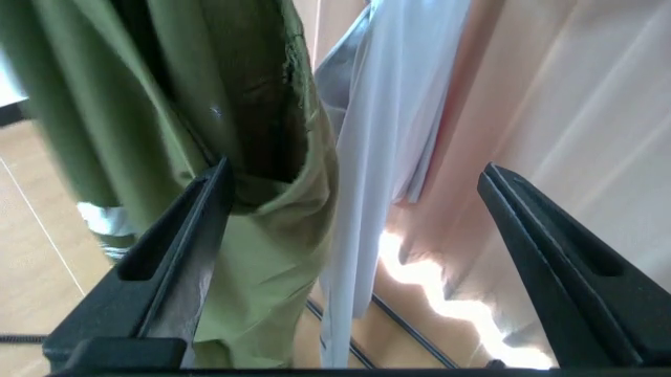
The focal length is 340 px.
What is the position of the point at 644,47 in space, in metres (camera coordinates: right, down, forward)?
(0.410, -0.187, 0.441)

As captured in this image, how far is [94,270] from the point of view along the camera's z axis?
1.085 metres

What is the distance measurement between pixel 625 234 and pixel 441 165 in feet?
1.156

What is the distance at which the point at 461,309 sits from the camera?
101.1 centimetres

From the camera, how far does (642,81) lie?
0.463m

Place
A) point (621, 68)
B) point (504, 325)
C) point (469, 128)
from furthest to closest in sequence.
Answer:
1. point (504, 325)
2. point (469, 128)
3. point (621, 68)

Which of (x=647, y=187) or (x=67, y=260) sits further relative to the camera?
(x=67, y=260)

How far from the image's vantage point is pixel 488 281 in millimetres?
904

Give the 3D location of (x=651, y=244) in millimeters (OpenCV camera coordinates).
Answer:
(552, 94, 581)

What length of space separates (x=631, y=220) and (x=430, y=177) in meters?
0.380

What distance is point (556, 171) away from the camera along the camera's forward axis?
2.021ft

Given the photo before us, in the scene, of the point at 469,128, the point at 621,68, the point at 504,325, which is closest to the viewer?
the point at 621,68

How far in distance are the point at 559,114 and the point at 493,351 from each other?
0.701 metres

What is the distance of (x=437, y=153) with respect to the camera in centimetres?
76.8

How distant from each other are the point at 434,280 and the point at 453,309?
98 millimetres

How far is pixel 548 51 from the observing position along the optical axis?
51.2 centimetres

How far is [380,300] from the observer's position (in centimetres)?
102.4

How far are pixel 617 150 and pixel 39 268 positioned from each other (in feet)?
4.993

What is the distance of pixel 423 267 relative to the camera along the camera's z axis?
1061 mm

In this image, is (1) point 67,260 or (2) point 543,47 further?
(1) point 67,260

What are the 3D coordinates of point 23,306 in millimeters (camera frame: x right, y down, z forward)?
(-910, 345, 1005)

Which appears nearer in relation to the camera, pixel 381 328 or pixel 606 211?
pixel 606 211

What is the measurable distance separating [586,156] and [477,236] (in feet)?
1.071
